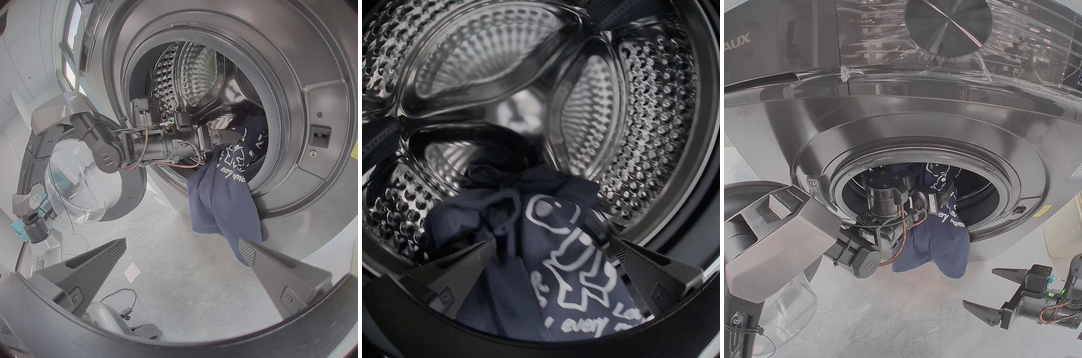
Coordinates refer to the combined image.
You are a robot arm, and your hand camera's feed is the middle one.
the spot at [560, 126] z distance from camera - 8.0 in
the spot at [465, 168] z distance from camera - 8.9 in
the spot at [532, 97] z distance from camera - 6.4 in
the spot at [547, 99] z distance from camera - 6.6 in
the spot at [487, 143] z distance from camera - 7.9 in
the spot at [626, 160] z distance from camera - 8.7 in
